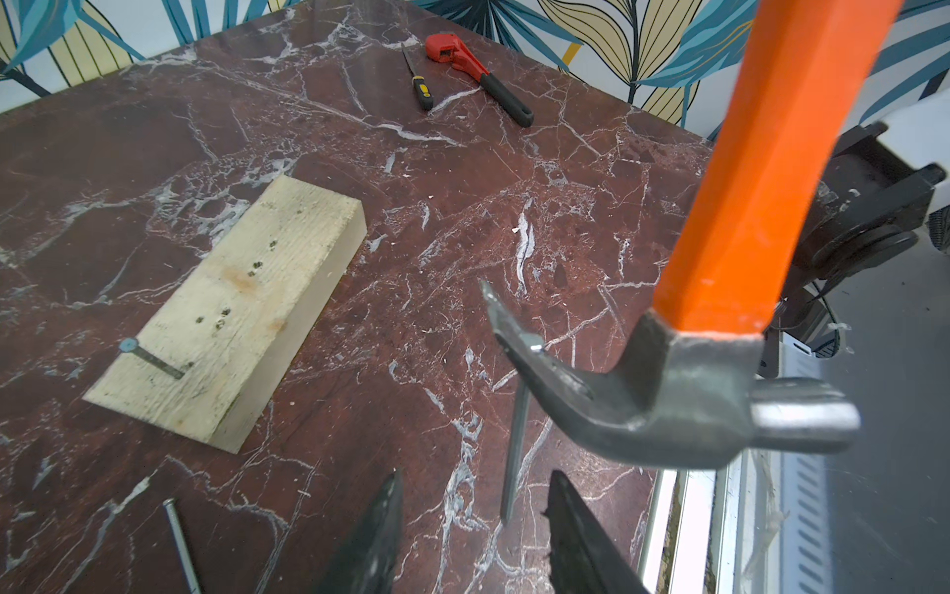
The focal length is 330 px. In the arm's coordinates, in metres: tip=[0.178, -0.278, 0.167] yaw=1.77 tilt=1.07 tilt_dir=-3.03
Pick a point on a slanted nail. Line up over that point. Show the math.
Slanted nail: pixel (154, 361)
Going straight down, the gripper lands at: (436, 513)
Gap right in the picture: about -0.166 m
Gap up in the picture: about 0.064 m
Picture right, in the arm's axes = (cos(yaw), sin(yaw)) = (cos(1.77), sin(1.77)) = (-0.198, 0.980)
Picture up, in the arm's axes = (-sin(yaw), cos(yaw)) = (-0.980, -0.198)
Move = gap right * picture right + gap up * picture up = -0.166 * (-0.198, 0.980) + 0.064 * (-0.980, -0.198) = (-0.030, -0.175) m
Goal = tip + move = (0.178, -0.278) + (-0.030, -0.175) = (0.148, -0.453) m
Length of the move = sqrt((-0.030)^2 + (-0.175)^2) = 0.178 m
Already lined up (within 0.02 m)? 0.178 >= 0.02, so no
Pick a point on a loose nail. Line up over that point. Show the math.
Loose nail: pixel (179, 544)
Going straight down, the gripper lands at: (436, 513)
Gap right in the picture: about -0.150 m
Gap up in the picture: about -0.017 m
Picture right, in the arm's axes = (cos(yaw), sin(yaw)) = (cos(1.77), sin(1.77)) = (-0.198, 0.980)
Picture up, in the arm's axes = (-sin(yaw), cos(yaw)) = (-0.980, -0.198)
Move = gap right * picture right + gap up * picture up = -0.150 * (-0.198, 0.980) + (-0.017) * (-0.980, -0.198) = (0.046, -0.144) m
Goal = tip + move = (0.178, -0.278) + (0.046, -0.144) = (0.224, -0.422) m
Length of the move = sqrt(0.046^2 + (-0.144)^2) = 0.151 m
Already lined up (within 0.02 m)? 0.151 >= 0.02, so no
